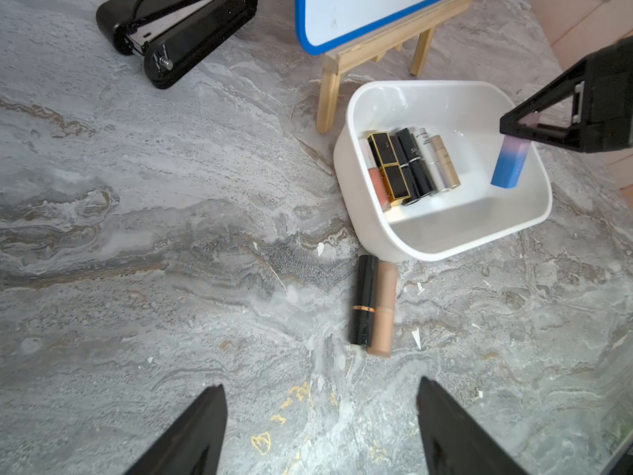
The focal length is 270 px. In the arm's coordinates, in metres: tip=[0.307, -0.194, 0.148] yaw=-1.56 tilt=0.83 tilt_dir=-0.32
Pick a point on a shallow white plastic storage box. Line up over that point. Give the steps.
Shallow white plastic storage box: pixel (461, 218)
Spot straight below the gripper: (265, 359)
Offset right in the image: about 0.226 m
Offset up in the image: about 0.143 m
Image right, in the arm's axes = (cos(yaw), sin(yaw)) = (cos(-1.56), sin(-1.56)) = (0.011, -1.000)
Image up, in the arm's axes = (-sin(yaw), cos(yaw)) = (1.000, 0.011)
Move = offset right * image right + offset up * image up = 0.226 * (0.011, -1.000) + 0.143 * (1.000, 0.011) = (0.145, -0.224) m
Target = tip + move = (0.307, -0.194) + (0.145, -0.224) = (0.452, -0.418) m
Length of the move = sqrt(0.145^2 + (-0.224)^2) = 0.267 m
Already lined up (within 0.02 m)? 0.267 >= 0.02, so no
